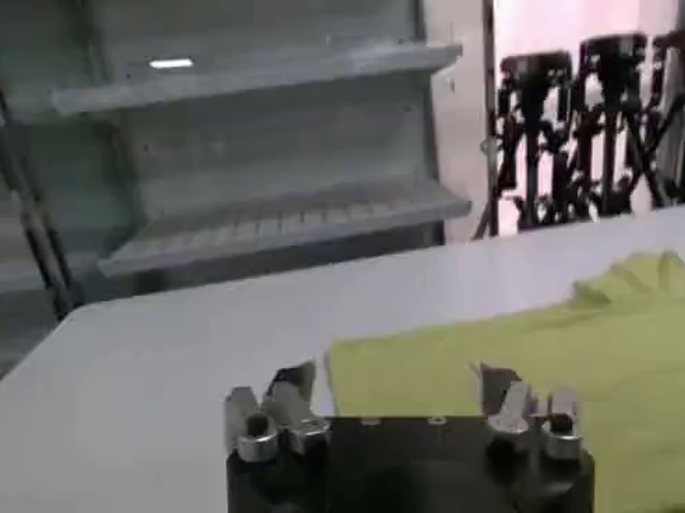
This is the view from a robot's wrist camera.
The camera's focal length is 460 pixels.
The distance from the shirt at column 589, row 363 to the point at column 356, row 402 is 0.20 m.
Of the shirt at column 589, row 363 and the point at column 204, row 226, the more remote from the camera is the point at column 204, row 226.
A straight line from the point at column 311, row 314 to the point at column 303, row 66 would be 0.69 m long.
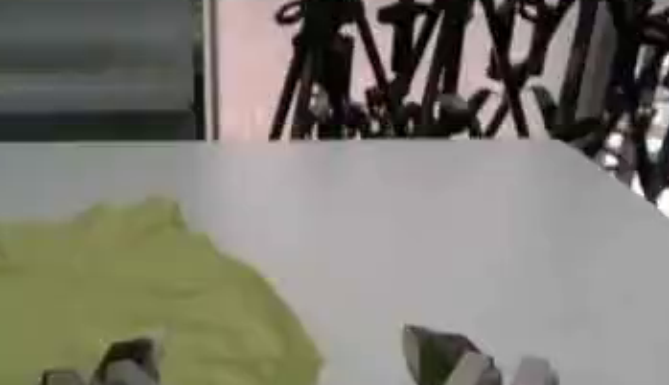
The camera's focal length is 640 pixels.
The distance from the point at column 451, row 27 to the point at column 62, row 209 is 0.96 m.
Of the point at column 451, row 27 and the point at column 257, row 376, the more remote from the camera is the point at column 451, row 27.
A straight line from the point at column 150, row 194 to the point at column 79, row 48 would be 0.91 m long.
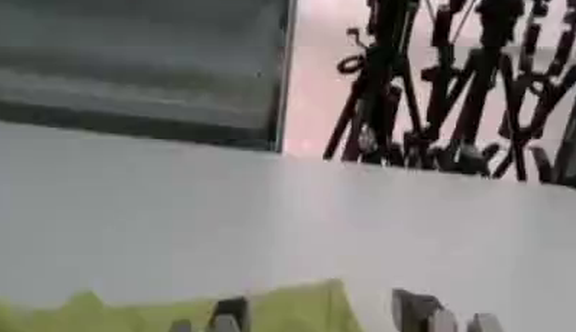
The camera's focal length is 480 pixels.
The distance from the point at column 482, row 293 to the table at column 139, row 205 is 0.30 m.
Of the point at column 243, row 122 and the table at column 139, row 205, the more remote from the camera is the point at column 243, row 122.
A straight line from the point at column 479, row 79 to the point at column 278, row 271 would be 0.99 m long.
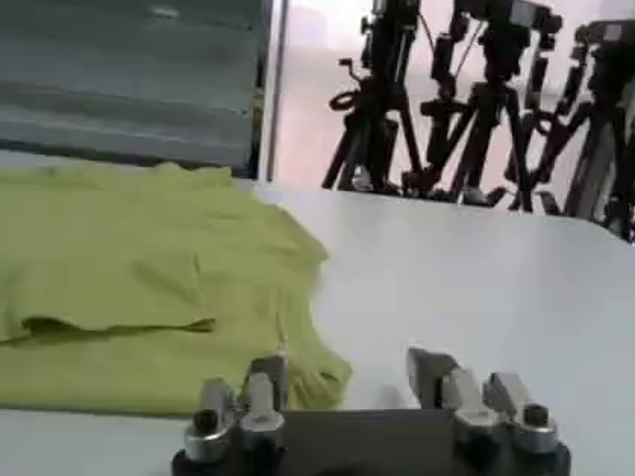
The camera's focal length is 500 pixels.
The distance from the point at column 320, row 281 to the T-shirt at column 64, row 278 is 0.15 m.
Of the point at column 570, row 114 and the T-shirt at column 64, row 278, the more remote from the camera is the point at column 570, row 114.
A straight line from the point at column 570, row 114 to the point at column 208, row 28 would be 0.94 m long.
